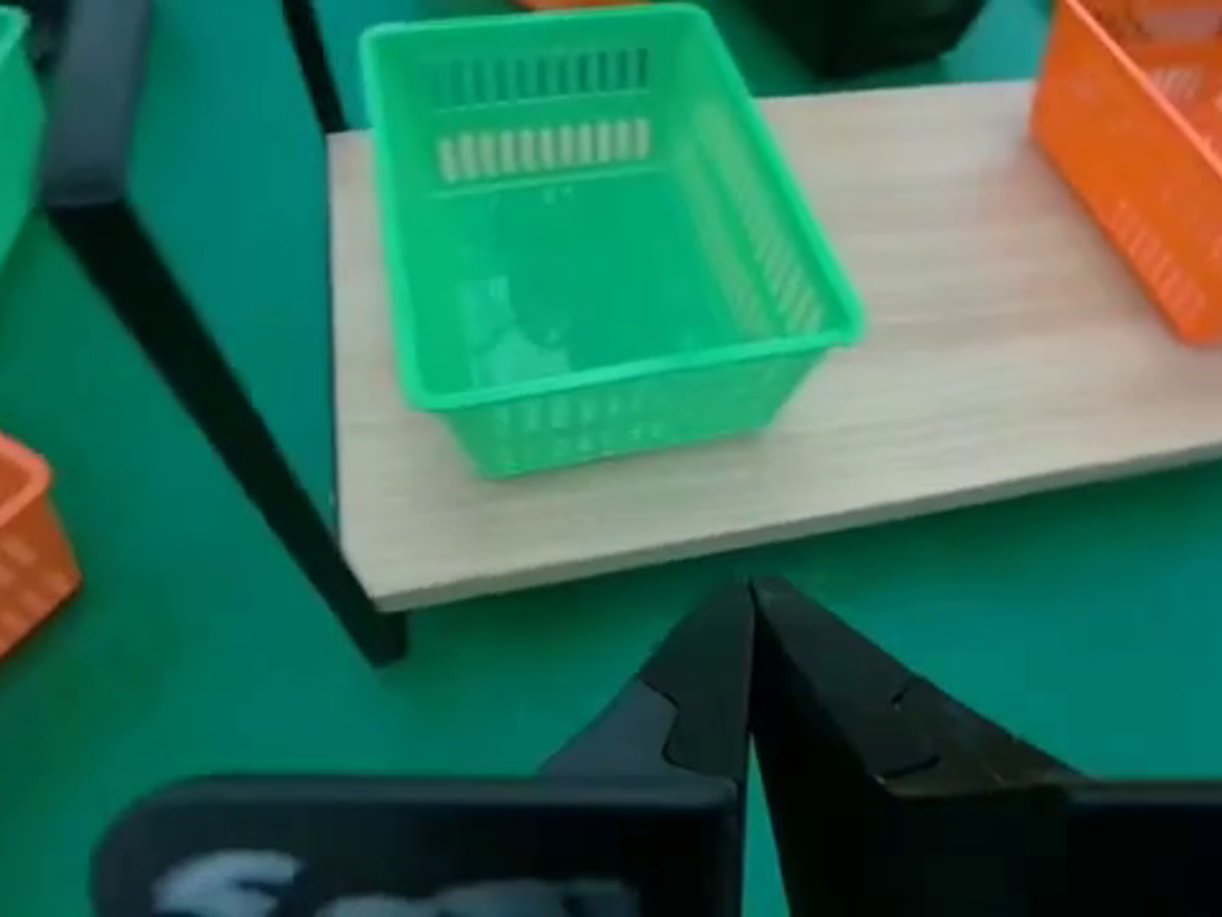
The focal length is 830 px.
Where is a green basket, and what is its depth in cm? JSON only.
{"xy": [622, 294], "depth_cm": 28.4}
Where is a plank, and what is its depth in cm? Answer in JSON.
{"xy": [1019, 385], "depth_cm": 28.1}
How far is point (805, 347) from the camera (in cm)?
20.6
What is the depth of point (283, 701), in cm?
24.6
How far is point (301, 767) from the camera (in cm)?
23.6
